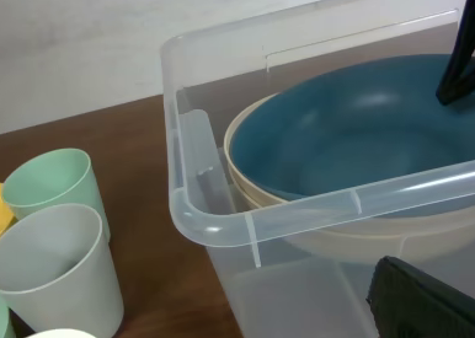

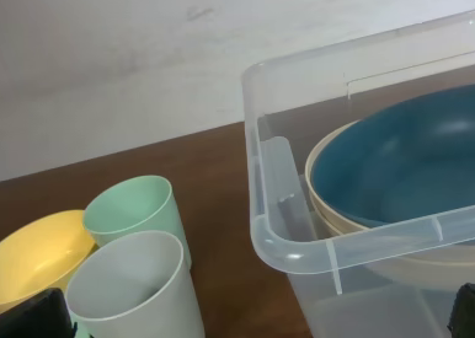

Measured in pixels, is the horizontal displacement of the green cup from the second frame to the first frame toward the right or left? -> left
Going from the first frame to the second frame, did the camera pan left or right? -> left
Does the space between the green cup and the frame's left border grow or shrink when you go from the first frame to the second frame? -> grow
